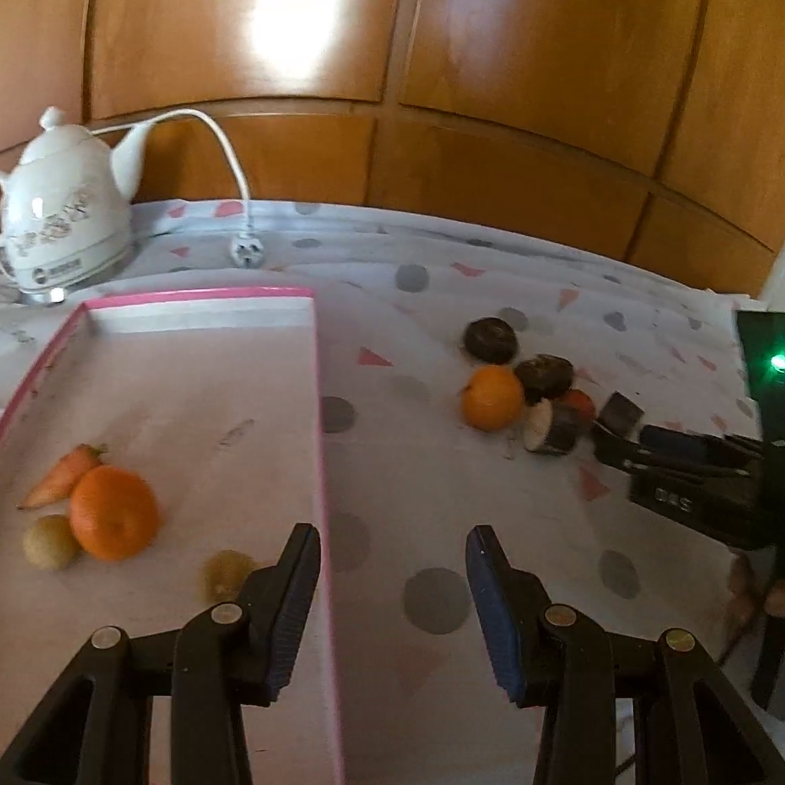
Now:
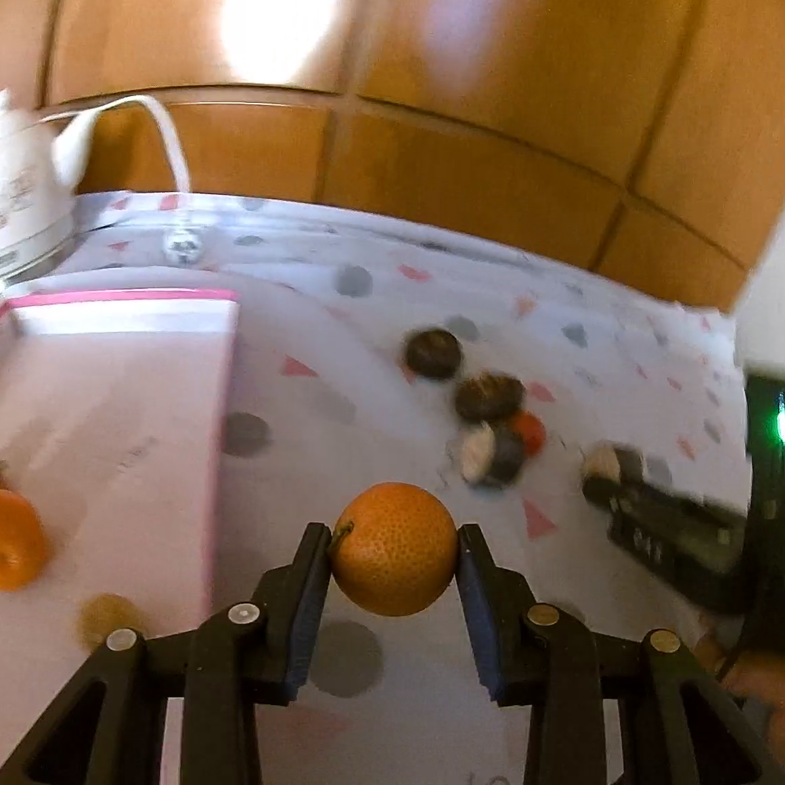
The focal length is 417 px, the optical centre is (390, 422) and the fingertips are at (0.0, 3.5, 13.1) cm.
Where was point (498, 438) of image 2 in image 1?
[555, 412]
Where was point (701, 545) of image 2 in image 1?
[724, 488]
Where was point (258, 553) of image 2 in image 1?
[355, 516]
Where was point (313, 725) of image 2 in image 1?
[415, 662]
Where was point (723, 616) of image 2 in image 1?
[753, 551]
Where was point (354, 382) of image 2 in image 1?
[424, 367]
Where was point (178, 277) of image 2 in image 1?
[252, 277]
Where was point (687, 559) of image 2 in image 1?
[713, 507]
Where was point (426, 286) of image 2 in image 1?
[478, 280]
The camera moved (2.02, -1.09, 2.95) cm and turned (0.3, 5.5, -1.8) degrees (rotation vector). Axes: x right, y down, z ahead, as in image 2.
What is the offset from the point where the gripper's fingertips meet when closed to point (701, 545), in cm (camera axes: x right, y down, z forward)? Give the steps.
Same point in image 1: (724, 488)
Lens distortion: too large to triangulate
Estimated depth ≈ 12.9 cm
Right of the camera ≈ 12.6 cm
Down from the camera ≈ 5.0 cm
From the fingertips = (right, down, depth) - fingertips = (12.6, 5.0, 12.9) - (0.0, 3.5, 13.1) = (12.6, 1.5, -0.2) cm
Between the fingers? no
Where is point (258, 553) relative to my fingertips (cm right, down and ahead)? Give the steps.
Same point in image 1: (355, 516)
Lens distortion: too large to triangulate
Estimated depth ≈ 16.1 cm
Right of the camera ≈ -5.5 cm
Down from the camera ≈ 5.4 cm
From the fingertips = (right, down, depth) - fingertips = (-5.5, 5.4, 16.1) - (0.0, 3.5, 13.1) = (-5.5, 1.9, 3.0) cm
Between the fingers? no
